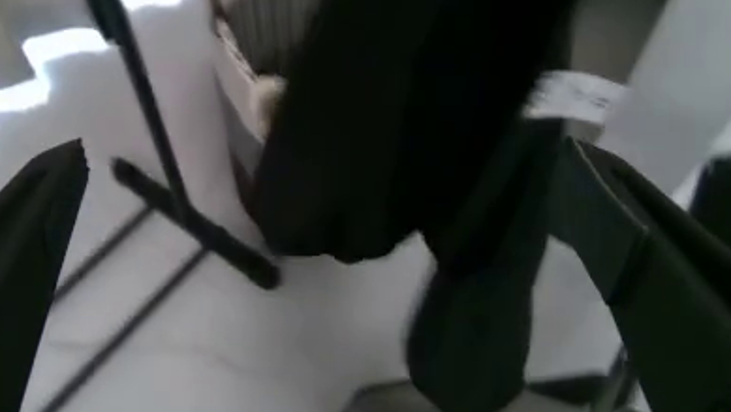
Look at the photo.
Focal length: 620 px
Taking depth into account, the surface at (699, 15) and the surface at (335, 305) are 25 in apart.
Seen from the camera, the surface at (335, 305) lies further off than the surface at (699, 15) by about 12 in.
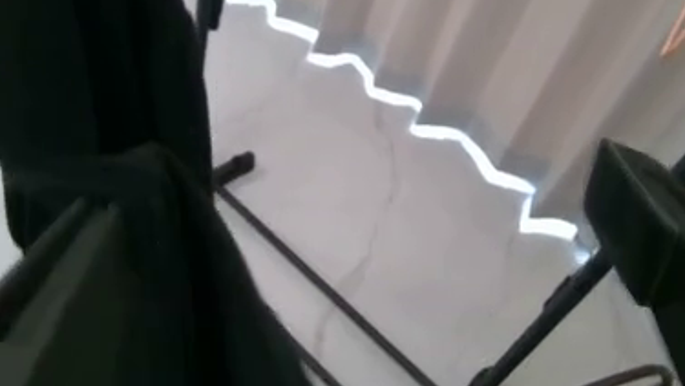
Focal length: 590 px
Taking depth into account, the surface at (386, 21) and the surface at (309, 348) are 37 in apart.
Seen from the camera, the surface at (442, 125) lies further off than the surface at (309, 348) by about 20 in.
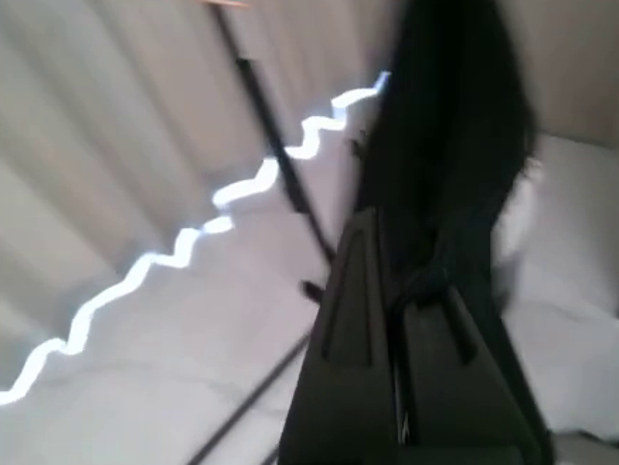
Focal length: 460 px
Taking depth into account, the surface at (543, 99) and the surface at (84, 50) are 51 in apart.
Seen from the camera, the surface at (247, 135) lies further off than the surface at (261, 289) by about 11 in.
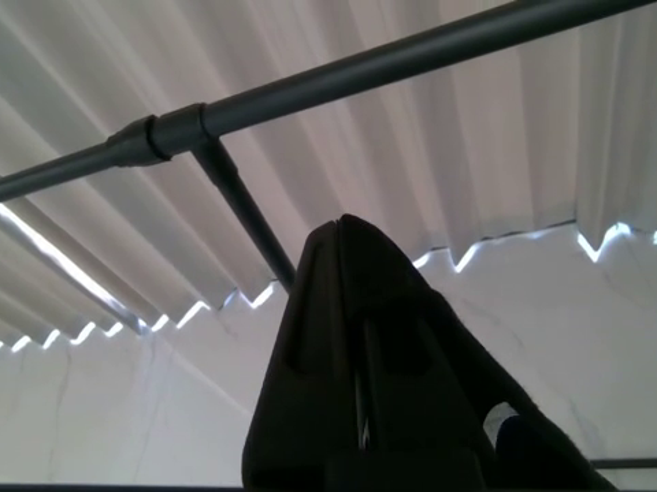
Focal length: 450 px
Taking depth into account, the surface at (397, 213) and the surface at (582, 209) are 21 in apart.
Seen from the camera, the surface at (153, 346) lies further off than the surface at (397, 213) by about 13 in.
